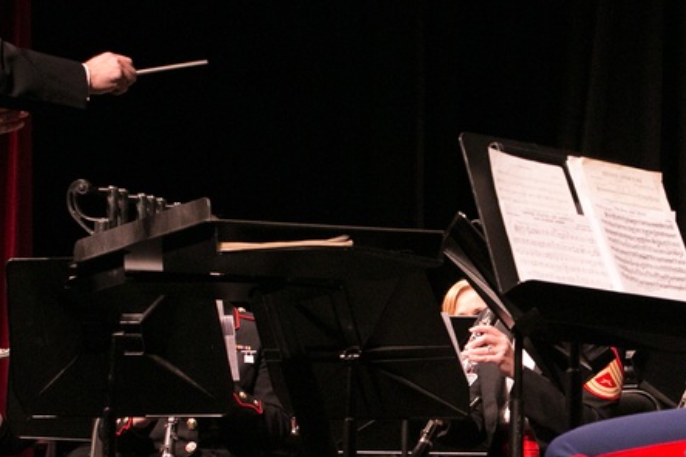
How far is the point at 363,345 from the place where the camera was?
7.89m

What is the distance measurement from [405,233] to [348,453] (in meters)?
2.05

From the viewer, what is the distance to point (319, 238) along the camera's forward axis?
20.6ft

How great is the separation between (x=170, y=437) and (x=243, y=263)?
308 cm

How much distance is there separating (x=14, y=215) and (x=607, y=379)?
13.0 feet

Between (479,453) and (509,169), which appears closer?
(509,169)

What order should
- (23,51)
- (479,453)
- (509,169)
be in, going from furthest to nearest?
1. (479,453)
2. (23,51)
3. (509,169)

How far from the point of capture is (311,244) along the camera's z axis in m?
6.22

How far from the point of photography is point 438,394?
7923 mm

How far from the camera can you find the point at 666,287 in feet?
20.6

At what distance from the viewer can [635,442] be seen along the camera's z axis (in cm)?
573

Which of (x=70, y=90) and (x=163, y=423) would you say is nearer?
(x=70, y=90)

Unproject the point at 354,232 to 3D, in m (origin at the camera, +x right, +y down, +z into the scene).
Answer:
(0.02, 0.01, 6.22)

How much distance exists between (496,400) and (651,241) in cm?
292

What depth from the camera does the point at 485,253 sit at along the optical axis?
23.5 feet

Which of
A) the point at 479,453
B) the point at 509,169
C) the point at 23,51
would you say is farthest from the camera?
the point at 479,453

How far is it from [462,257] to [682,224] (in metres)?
4.79

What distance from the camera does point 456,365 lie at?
7873mm

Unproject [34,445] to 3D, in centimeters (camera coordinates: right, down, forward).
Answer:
(-98, 69, 1092)

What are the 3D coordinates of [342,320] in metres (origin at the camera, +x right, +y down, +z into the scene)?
(0.00, 0.21, 7.77)

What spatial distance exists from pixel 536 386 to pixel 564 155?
242 centimetres

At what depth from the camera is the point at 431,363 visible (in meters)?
7.92

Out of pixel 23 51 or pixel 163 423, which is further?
pixel 163 423
